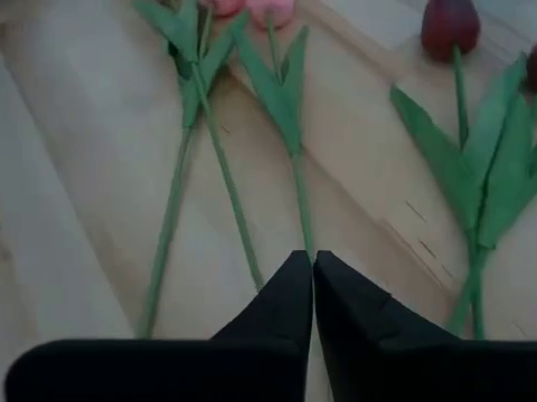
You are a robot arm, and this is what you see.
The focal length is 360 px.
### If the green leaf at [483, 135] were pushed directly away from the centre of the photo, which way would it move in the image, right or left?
right

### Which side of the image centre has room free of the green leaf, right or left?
left

